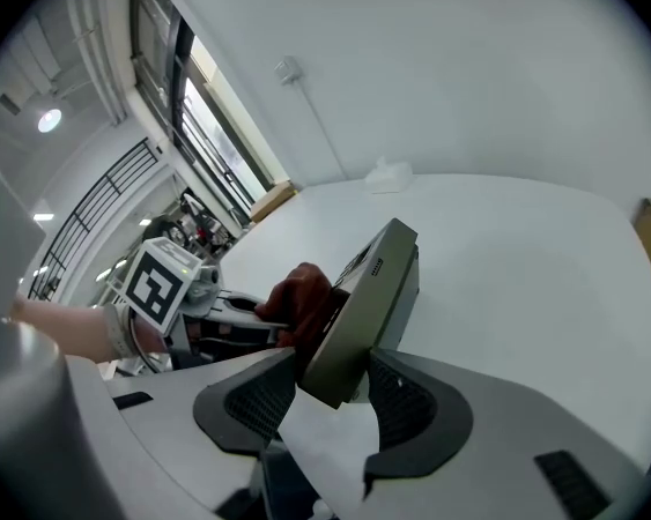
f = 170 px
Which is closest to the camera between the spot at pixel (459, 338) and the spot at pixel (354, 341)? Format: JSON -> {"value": "spot at pixel (354, 341)"}
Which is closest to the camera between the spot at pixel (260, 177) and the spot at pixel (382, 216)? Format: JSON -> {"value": "spot at pixel (382, 216)"}
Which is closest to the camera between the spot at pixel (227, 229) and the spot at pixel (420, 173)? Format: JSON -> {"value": "spot at pixel (420, 173)"}
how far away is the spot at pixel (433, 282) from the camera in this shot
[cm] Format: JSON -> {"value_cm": 20.8}
